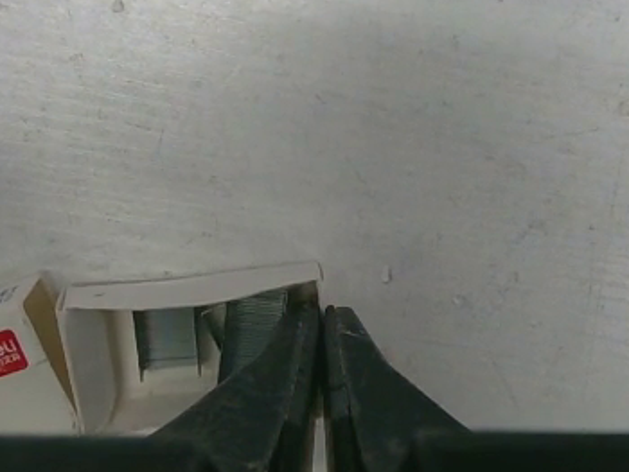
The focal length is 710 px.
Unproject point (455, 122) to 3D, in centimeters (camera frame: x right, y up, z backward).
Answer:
(2.9, 2.3, -14.5)

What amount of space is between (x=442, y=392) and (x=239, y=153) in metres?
0.071

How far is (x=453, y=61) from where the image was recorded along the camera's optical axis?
5.59 inches

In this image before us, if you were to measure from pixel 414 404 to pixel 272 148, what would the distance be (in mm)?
71

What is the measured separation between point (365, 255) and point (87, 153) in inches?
2.41

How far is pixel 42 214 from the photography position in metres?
0.147

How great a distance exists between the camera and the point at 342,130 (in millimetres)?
145

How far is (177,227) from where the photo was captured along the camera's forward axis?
14.9 cm

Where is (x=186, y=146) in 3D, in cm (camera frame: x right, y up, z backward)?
(-2.6, 1.8, -14.5)

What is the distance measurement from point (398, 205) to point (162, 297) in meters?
0.054

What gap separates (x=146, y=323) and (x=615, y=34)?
0.115 m

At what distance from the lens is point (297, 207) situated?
0.488 feet

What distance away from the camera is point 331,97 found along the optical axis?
14.3cm

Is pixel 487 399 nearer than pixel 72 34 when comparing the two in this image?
No

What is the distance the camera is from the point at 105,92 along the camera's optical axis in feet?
0.463

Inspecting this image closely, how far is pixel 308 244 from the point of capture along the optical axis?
15.1 centimetres

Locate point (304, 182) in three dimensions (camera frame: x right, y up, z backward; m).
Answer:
(-0.002, 0.011, -0.147)

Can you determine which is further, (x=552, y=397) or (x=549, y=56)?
(x=552, y=397)

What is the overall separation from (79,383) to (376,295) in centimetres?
6.4

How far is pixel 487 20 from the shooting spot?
0.460ft
